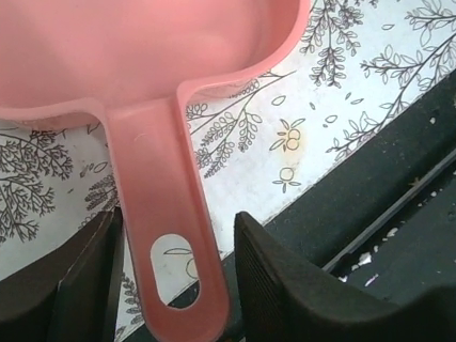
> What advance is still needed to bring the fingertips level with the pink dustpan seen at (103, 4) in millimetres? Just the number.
86
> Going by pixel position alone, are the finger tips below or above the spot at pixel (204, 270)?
above
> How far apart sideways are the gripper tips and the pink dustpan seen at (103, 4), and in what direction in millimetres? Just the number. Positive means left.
30
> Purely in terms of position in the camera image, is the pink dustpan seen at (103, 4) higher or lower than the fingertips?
higher
